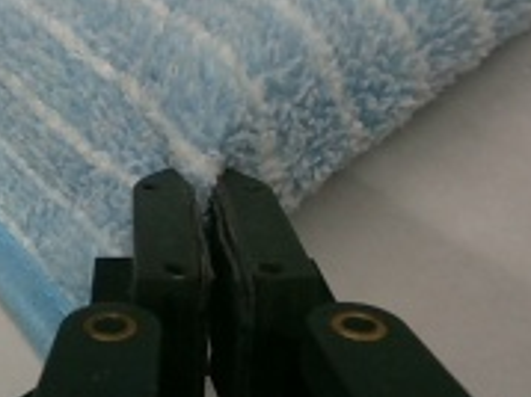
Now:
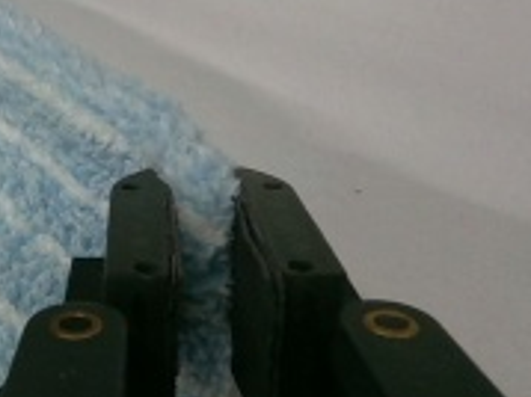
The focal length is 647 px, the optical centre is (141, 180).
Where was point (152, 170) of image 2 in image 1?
moved
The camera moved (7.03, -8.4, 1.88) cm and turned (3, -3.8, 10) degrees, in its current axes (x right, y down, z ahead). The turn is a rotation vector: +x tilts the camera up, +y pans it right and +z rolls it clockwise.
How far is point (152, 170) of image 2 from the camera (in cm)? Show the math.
Match in image 1: it moved, so can't triangulate
Depth by eye ≈ 10.3 cm
